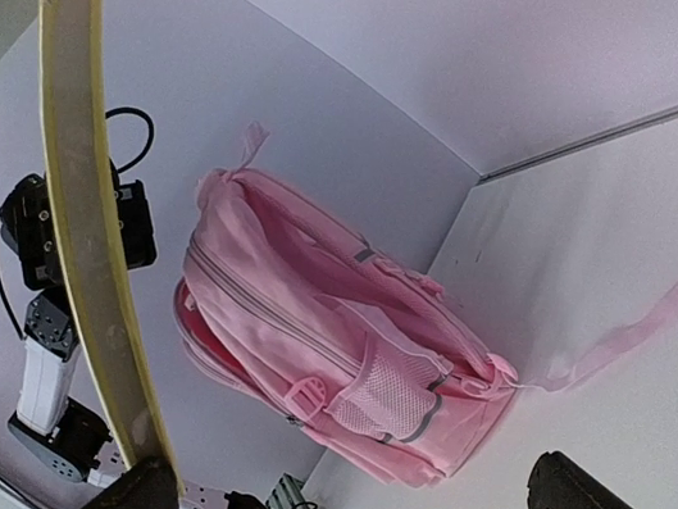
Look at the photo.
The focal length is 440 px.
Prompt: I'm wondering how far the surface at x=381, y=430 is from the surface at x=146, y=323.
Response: Approximately 492 millimeters.

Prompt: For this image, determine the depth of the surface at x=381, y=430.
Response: Approximately 411 millimeters.

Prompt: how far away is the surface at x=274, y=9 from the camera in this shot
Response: Approximately 807 millimeters.

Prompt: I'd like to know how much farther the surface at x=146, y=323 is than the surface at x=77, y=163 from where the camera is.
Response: Approximately 648 millimeters.

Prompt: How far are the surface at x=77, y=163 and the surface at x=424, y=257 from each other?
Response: Approximately 850 millimeters.

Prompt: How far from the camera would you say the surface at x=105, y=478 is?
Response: Approximately 469 millimeters.

